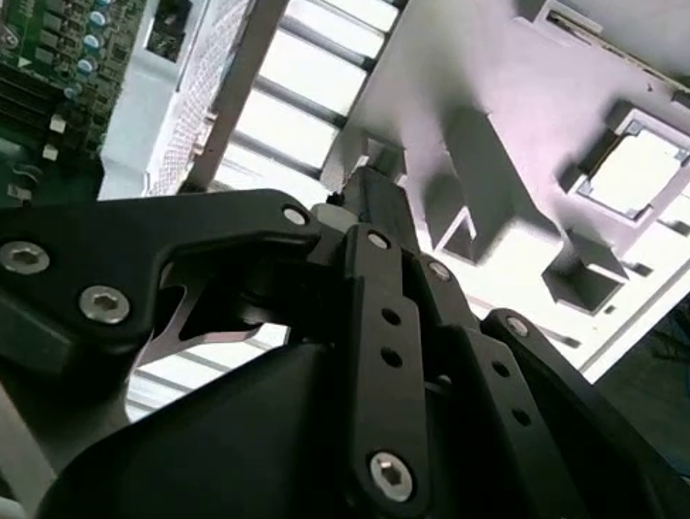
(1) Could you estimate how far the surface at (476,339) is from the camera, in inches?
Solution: It's roughly 4.1 inches from the lens.
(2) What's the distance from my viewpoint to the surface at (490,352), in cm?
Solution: The camera is 10.2 centimetres from the surface at (490,352).
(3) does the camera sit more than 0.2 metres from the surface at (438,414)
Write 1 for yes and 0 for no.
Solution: 0
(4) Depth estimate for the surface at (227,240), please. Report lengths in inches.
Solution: Estimated at 4.0 inches.
